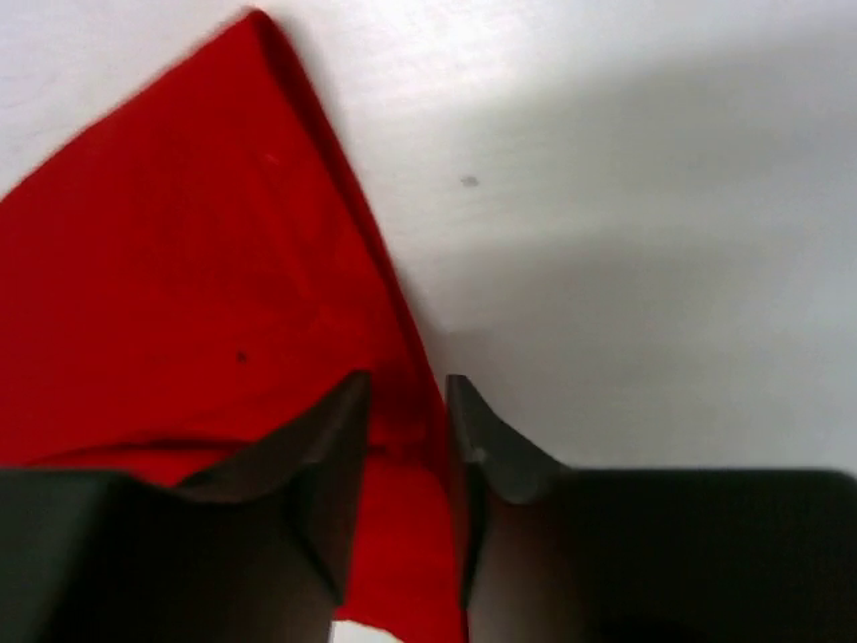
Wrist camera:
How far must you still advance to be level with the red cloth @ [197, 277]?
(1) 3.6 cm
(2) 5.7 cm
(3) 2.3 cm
(1)
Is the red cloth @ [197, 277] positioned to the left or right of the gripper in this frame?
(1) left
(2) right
(1)
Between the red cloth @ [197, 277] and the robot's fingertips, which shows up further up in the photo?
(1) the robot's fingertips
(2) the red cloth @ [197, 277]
(2)
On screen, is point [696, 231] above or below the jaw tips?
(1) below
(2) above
(2)
